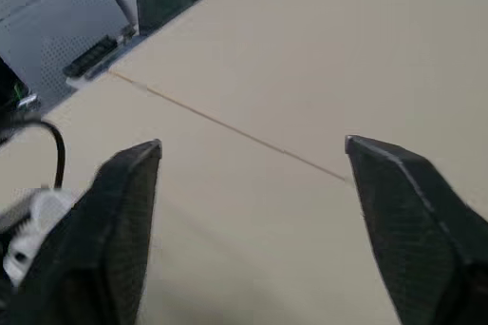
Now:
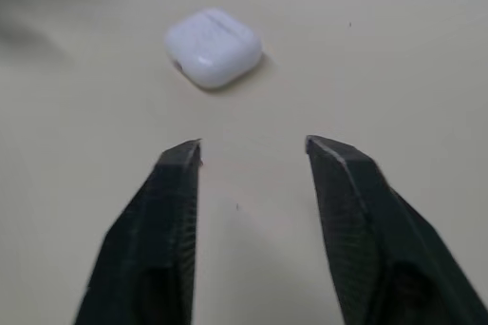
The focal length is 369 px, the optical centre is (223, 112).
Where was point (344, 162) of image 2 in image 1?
on the gripper
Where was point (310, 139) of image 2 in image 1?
on the gripper
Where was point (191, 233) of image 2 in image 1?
on the gripper
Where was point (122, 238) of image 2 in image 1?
on the gripper
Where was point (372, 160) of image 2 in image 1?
on the gripper
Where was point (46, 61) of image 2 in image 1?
out of view
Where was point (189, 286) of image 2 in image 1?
on the gripper
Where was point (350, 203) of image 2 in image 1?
on the gripper
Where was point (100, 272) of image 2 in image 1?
on the gripper
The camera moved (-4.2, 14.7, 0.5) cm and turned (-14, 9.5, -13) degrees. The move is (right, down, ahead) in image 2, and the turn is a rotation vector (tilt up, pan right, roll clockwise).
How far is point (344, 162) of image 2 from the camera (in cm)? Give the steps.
In image 1: it moves with the camera, so can't triangulate
Depth by eye ≈ 7.5 cm
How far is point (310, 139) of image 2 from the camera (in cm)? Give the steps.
In image 1: it moves with the camera, so can't triangulate
Depth by eye ≈ 9.7 cm
